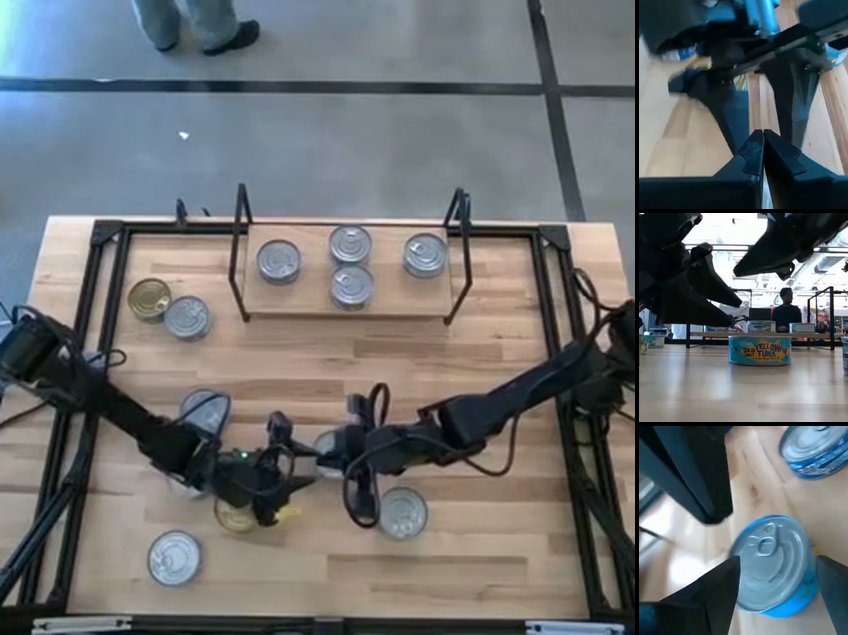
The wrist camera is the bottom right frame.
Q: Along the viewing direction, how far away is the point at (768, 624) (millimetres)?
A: The depth is 145 millimetres.
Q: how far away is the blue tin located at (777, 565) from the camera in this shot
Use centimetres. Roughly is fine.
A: Its depth is about 11 centimetres.
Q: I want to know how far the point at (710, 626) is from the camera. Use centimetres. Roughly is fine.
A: Around 6 centimetres.
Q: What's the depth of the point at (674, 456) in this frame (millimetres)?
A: I'd estimate 64 millimetres.
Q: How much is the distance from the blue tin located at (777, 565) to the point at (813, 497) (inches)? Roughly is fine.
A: approx 3 inches
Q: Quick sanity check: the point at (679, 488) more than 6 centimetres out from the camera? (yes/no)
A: Yes
